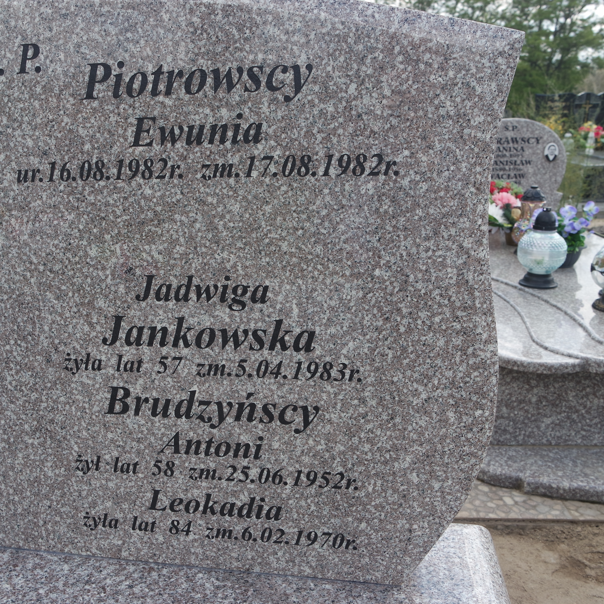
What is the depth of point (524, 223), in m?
2.706
